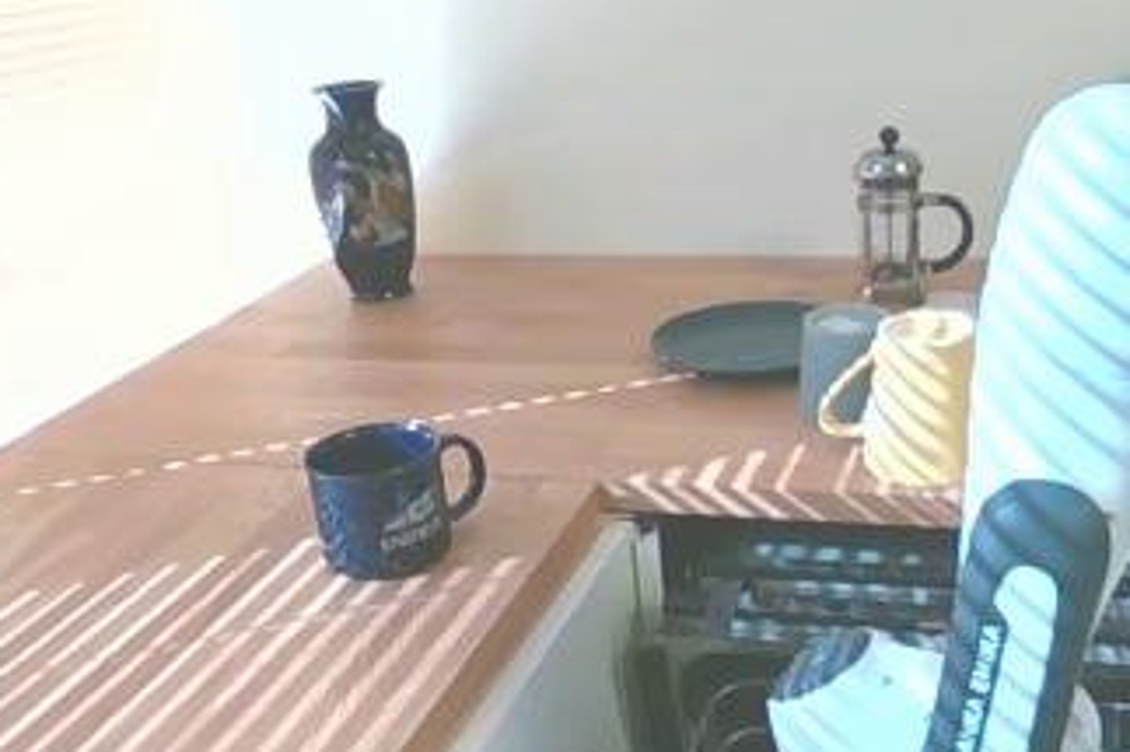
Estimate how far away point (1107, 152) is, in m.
0.59
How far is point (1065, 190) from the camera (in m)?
0.60
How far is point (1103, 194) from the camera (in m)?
0.59
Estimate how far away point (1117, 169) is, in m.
0.58
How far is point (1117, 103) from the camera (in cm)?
59.5
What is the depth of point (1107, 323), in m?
0.60
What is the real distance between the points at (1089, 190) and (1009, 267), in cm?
5.7
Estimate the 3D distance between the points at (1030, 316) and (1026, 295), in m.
0.01
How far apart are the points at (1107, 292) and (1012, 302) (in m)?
0.05
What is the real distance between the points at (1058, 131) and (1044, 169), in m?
0.02
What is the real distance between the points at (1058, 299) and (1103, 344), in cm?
2.8
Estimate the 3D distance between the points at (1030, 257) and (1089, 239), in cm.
3.1
